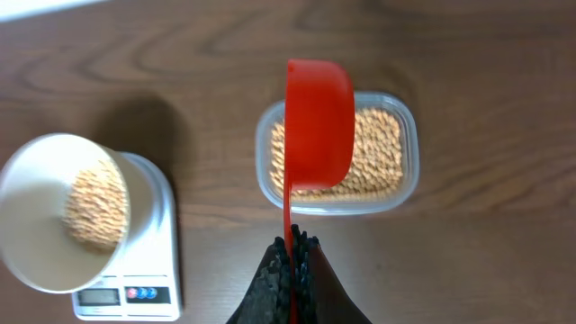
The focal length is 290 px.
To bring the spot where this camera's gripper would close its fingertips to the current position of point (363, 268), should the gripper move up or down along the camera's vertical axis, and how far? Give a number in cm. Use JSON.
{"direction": "down", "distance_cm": 9.5}

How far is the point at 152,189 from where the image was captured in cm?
36.4

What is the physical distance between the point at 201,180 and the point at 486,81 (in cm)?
37.2

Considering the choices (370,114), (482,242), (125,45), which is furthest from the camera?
(125,45)

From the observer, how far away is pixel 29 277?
0.314 meters

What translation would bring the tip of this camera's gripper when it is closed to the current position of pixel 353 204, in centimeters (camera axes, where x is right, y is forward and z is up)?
(6.8, 19.8, -1.0)

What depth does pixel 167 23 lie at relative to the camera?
0.416 m

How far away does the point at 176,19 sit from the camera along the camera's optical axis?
16.28 inches

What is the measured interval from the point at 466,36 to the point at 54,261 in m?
0.556

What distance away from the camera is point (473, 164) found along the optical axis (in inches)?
13.23

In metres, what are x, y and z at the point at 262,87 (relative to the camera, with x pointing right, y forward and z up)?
(-0.030, 0.385, 0.096)

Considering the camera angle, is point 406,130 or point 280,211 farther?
point 280,211

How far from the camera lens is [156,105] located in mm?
411

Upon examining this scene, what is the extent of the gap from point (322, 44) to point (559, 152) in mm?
297

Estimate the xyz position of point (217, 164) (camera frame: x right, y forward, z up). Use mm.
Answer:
(-90, 390, -5)

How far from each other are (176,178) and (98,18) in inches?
10.91

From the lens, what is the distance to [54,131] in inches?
17.28

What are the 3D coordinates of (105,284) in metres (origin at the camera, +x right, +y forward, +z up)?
(-0.240, 0.387, -0.166)

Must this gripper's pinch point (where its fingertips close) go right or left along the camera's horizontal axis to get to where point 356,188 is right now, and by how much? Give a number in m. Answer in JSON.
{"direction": "right", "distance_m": 0.078}

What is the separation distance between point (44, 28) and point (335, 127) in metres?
0.562

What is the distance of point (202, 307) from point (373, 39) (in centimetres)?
40.9

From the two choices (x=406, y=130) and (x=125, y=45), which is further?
(x=125, y=45)

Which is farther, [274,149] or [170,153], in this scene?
[170,153]

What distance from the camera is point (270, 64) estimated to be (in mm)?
385

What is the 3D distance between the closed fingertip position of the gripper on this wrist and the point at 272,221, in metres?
0.281

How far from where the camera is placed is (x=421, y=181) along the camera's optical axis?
0.345 metres

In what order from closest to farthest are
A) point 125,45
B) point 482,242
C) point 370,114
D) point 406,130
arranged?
1. point 406,130
2. point 370,114
3. point 482,242
4. point 125,45
